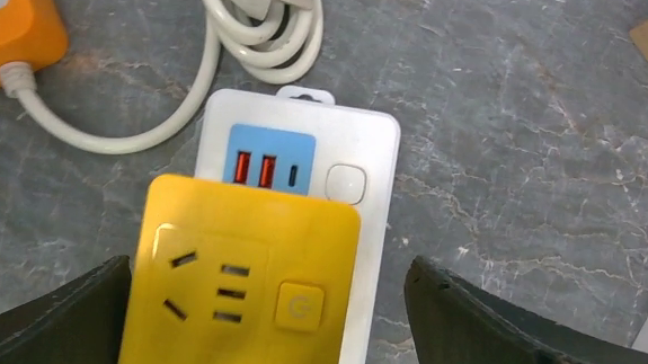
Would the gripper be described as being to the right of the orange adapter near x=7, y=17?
yes
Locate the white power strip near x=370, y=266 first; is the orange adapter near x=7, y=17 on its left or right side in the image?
left
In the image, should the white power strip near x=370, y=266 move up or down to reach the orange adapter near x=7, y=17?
up
